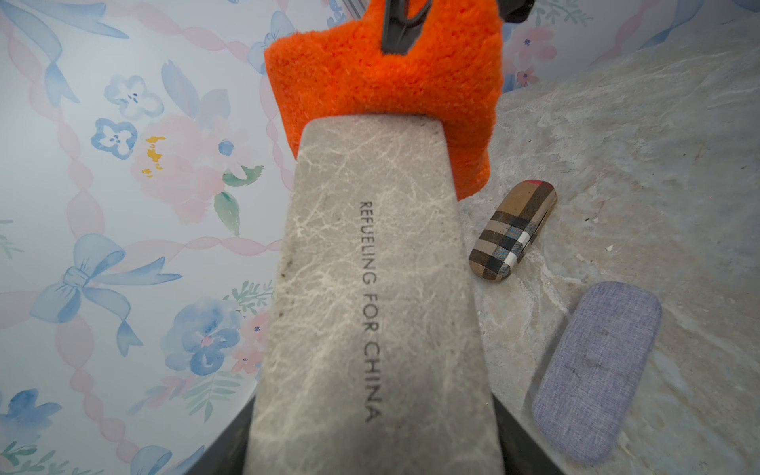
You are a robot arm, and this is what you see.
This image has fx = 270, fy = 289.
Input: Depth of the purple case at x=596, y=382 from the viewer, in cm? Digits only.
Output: 23.6
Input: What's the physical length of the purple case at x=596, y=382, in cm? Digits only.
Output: 16.1
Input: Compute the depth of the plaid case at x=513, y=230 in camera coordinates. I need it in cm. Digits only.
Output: 36.9
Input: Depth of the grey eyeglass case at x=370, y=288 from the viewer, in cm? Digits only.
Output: 8.8
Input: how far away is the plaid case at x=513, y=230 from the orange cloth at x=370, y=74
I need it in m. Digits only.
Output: 0.328
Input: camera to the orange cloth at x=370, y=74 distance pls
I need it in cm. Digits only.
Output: 11.0
